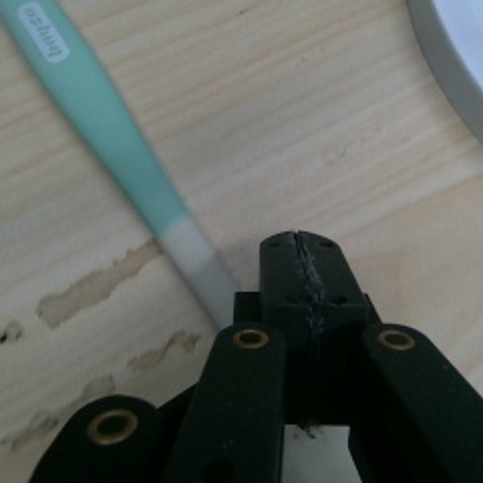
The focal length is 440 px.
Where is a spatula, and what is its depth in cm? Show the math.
Pixel: (103, 111)
Edges: (104, 166), (145, 141)
Size in pixels = √((145 − 104)² + (166 − 141)²) = 48 px
Physical size ≈ 1.4 cm
Depth = focal length × physical size ÷ size in pixels = 440 × 1.4 ÷ 48 = 12.8 cm
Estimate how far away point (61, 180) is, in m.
0.125
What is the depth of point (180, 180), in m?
0.125
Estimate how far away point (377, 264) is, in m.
0.118
